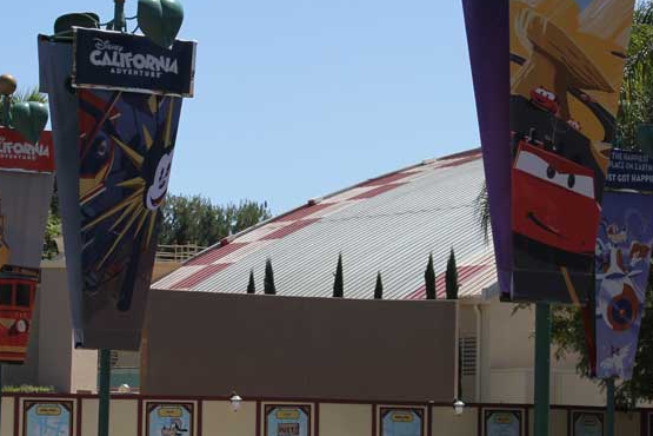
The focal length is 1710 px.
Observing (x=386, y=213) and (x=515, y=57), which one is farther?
(x=386, y=213)

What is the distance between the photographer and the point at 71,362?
49.9 metres

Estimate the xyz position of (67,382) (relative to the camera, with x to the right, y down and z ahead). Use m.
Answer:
(-7.49, 4.75, 49.79)

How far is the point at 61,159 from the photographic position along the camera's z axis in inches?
681

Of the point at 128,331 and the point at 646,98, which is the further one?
the point at 646,98

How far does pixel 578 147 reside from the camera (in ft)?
43.9

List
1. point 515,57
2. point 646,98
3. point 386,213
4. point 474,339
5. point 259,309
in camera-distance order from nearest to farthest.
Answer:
point 515,57 < point 646,98 < point 259,309 < point 474,339 < point 386,213

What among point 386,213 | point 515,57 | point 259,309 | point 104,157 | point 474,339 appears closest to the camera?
point 515,57

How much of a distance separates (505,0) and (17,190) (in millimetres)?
11452

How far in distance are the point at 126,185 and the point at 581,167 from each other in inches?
216

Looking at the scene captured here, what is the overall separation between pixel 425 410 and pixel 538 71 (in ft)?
66.7

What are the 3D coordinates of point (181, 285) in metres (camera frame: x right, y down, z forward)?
(-5.32, 2.48, 63.00)

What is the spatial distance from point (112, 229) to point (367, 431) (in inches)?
633

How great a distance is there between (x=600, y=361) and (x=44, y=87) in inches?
411

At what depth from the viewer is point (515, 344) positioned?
46.5 meters

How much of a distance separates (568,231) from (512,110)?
1094 mm

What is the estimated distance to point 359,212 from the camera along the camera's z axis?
6931 centimetres

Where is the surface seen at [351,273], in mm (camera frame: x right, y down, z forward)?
(837, 1890, 57768)

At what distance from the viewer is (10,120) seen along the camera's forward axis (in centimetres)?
2315

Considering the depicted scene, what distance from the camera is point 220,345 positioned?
40630 millimetres

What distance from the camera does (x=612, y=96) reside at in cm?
1365

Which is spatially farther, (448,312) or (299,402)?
(448,312)

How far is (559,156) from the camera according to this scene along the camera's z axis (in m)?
13.3
